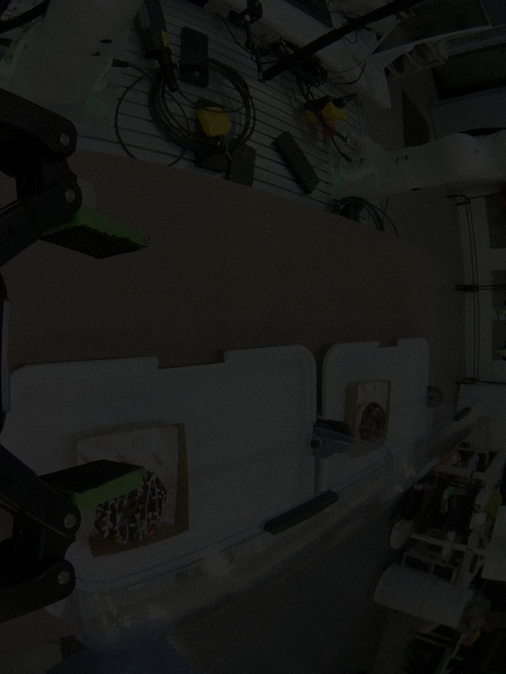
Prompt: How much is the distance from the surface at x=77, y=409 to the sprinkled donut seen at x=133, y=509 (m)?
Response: 0.125 m

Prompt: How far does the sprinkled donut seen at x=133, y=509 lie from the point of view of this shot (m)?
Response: 0.377 m

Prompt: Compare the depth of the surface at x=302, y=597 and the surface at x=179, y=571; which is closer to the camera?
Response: the surface at x=179, y=571

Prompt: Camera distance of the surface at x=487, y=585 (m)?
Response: 2.631 m

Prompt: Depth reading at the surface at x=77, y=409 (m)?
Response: 0.372 m

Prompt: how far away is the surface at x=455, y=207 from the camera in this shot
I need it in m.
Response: 3.733 m

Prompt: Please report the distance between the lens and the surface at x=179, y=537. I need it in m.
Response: 0.444 m

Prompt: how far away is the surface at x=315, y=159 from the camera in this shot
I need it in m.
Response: 0.871 m

